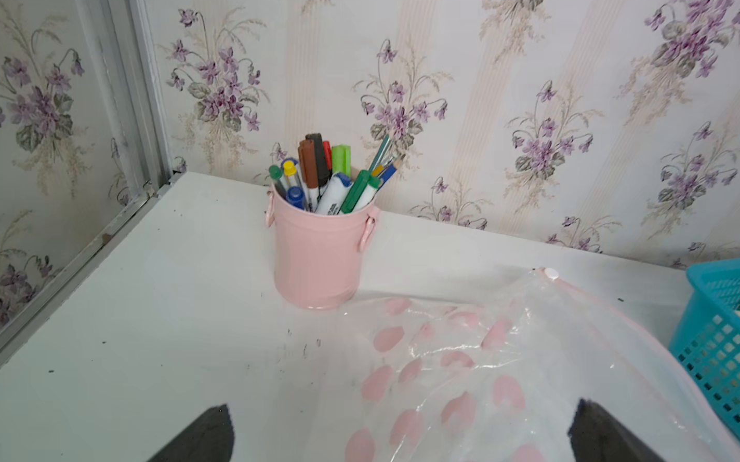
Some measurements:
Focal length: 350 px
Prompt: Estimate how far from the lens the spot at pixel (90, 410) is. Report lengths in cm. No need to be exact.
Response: 28

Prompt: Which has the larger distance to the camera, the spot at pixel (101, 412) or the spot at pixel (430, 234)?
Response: spot at pixel (430, 234)

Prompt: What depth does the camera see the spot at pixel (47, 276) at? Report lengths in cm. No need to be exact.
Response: 40

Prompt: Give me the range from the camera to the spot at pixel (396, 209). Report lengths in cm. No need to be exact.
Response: 53

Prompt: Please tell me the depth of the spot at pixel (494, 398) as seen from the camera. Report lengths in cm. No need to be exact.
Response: 22

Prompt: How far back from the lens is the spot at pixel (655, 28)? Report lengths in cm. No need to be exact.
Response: 38

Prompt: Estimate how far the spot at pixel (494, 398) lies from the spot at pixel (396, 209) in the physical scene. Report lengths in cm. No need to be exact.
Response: 34

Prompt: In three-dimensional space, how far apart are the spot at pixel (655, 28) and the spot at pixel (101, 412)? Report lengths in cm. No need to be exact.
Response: 64

